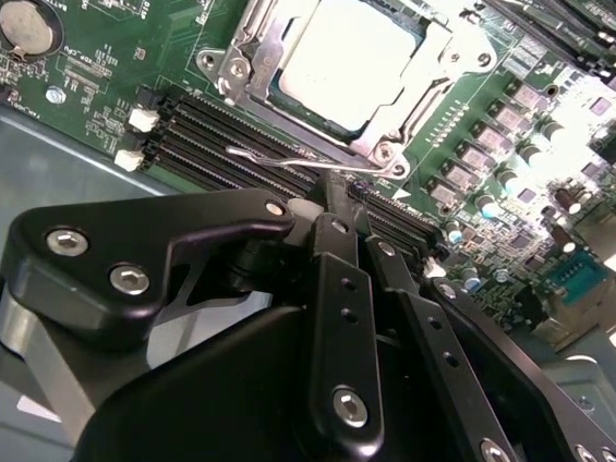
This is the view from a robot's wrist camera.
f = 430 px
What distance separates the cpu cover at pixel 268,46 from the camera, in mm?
I'd estimate 161 mm.
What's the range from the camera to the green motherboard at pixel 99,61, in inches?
6.9 in or so.
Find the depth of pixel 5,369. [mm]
It's about 77 mm away.
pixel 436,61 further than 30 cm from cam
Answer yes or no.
No
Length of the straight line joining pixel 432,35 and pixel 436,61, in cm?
1.1 cm
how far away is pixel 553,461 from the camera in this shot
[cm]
It's roughly 7.9 cm from the lens.
